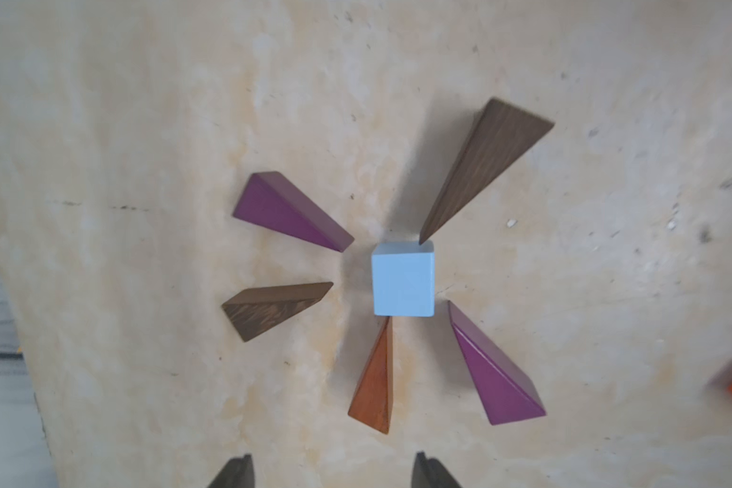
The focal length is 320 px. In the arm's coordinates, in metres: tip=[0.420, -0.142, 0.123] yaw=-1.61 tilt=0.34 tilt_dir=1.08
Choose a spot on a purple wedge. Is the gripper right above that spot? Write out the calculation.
Purple wedge: at (499, 371)
Going straight down, the gripper lands at: (374, 332)
Gap right in the image ≈ 0.061 m
Gap up in the image ≈ -0.008 m
Image right, in the arm's axes = (cos(yaw), sin(yaw)) = (cos(-1.61), sin(-1.61)) = (-0.039, -0.999)
Image up, in the arm's axes = (-sin(yaw), cos(yaw)) = (0.999, -0.039)
Move = gap right * image right + gap up * image up = 0.061 * (-0.039, -0.999) + (-0.008) * (0.999, -0.039) = (-0.010, -0.061) m
Goal = tip + move = (0.420, -0.142) + (-0.010, -0.061) = (0.410, -0.203) m
Distance to move = sqrt((-0.010)^2 + (-0.061)^2) = 0.062 m
Lined up (within 0.02 m)? 0.062 >= 0.02, so no
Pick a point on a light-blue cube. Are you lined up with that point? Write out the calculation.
Light-blue cube: at (403, 279)
Going straight down, the gripper lands at: (374, 332)
Gap right in the image ≈ 0.015 m
Gap up in the image ≈ 0.034 m
Image right, in the arm's axes = (cos(yaw), sin(yaw)) = (cos(-1.61), sin(-1.61)) = (-0.039, -0.999)
Image up, in the arm's axes = (-sin(yaw), cos(yaw)) = (0.999, -0.039)
Move = gap right * image right + gap up * image up = 0.015 * (-0.039, -0.999) + 0.034 * (0.999, -0.039) = (0.033, -0.016) m
Goal = tip + move = (0.420, -0.142) + (0.033, -0.016) = (0.453, -0.158) m
Distance to move = sqrt(0.033^2 + (-0.016)^2) = 0.037 m
Lined up (within 0.02 m)? 0.037 >= 0.02, so no
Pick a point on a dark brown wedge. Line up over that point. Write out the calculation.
Dark brown wedge: at (483, 164)
Going straight down, the gripper lands at: (374, 332)
Gap right in the image ≈ 0.042 m
Gap up in the image ≈ 0.081 m
Image right, in the arm's axes = (cos(yaw), sin(yaw)) = (cos(-1.61), sin(-1.61)) = (-0.039, -0.999)
Image up, in the arm's axes = (-sin(yaw), cos(yaw)) = (0.999, -0.039)
Move = gap right * image right + gap up * image up = 0.042 * (-0.039, -0.999) + 0.081 * (0.999, -0.039) = (0.079, -0.045) m
Goal = tip + move = (0.420, -0.142) + (0.079, -0.045) = (0.499, -0.187) m
Distance to move = sqrt(0.079^2 + (-0.045)^2) = 0.091 m
Lined up to begin with (within 0.02 m)? 0.091 >= 0.02, so no
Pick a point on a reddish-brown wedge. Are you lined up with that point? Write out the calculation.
Reddish-brown wedge: at (375, 381)
Going straight down, the gripper lands at: (374, 332)
Gap right in the image ≈ 0.003 m
Gap up in the image ≈ -0.024 m
Image right, in the arm's axes = (cos(yaw), sin(yaw)) = (cos(-1.61), sin(-1.61)) = (-0.039, -0.999)
Image up, in the arm's axes = (-sin(yaw), cos(yaw)) = (0.999, -0.039)
Move = gap right * image right + gap up * image up = 0.003 * (-0.039, -0.999) + (-0.024) * (0.999, -0.039) = (-0.024, -0.002) m
Goal = tip + move = (0.420, -0.142) + (-0.024, -0.002) = (0.396, -0.144) m
Distance to move = sqrt((-0.024)^2 + (-0.002)^2) = 0.024 m
Lined up (within 0.02 m)? 0.024 >= 0.02, so no
